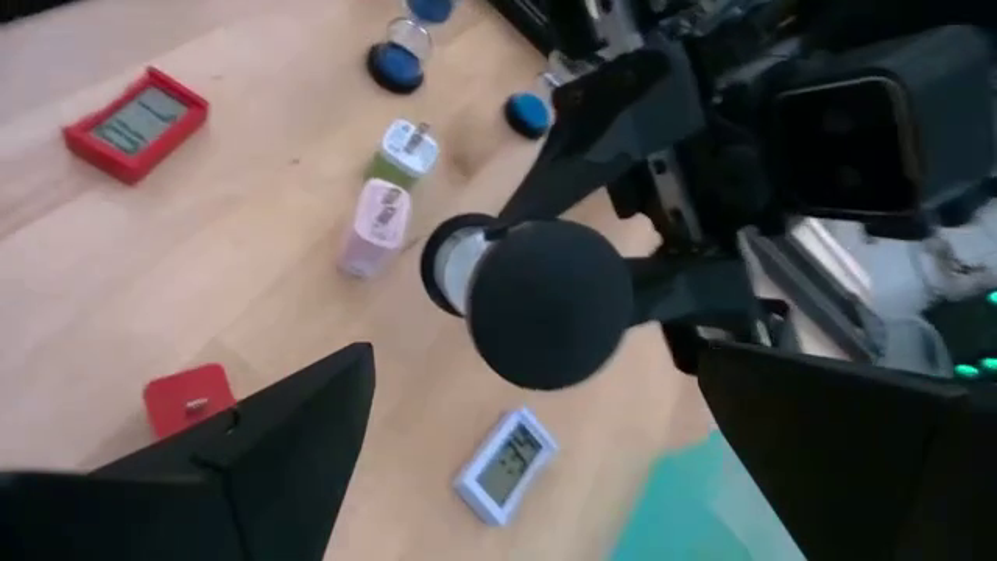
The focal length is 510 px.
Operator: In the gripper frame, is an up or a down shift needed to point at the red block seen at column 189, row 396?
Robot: Down
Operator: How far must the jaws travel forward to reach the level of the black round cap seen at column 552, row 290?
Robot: 3.0 cm
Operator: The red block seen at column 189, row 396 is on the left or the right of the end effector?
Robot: Left
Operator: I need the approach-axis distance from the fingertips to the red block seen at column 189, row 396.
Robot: 6.7 cm
